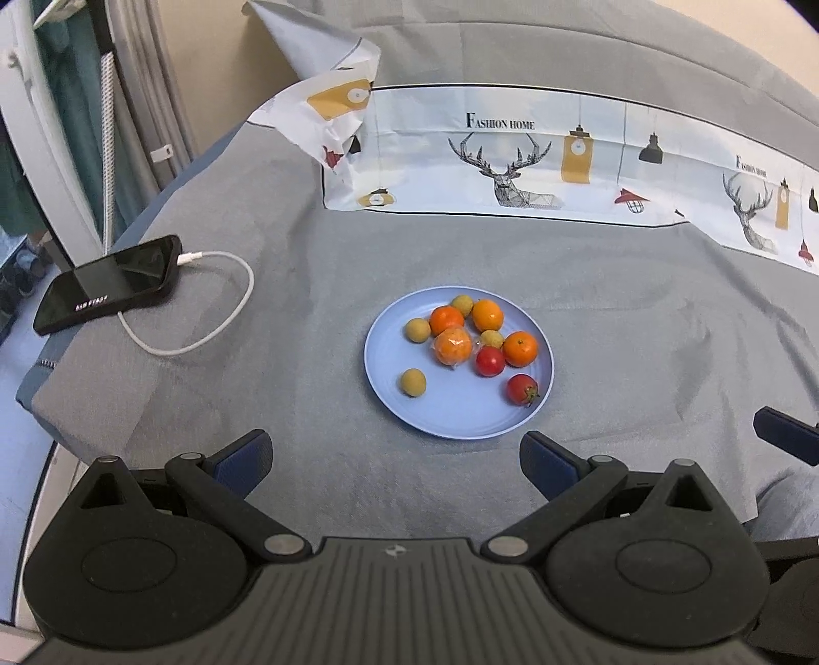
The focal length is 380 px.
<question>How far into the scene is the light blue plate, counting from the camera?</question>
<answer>Relative to the camera, the light blue plate sits at a depth of 0.366m.</answer>
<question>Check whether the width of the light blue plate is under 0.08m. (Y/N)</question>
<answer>N</answer>
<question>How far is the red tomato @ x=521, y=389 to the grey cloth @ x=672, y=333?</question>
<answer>The real-world distance between the red tomato @ x=521, y=389 and the grey cloth @ x=672, y=333 is approximately 0.257m.</answer>
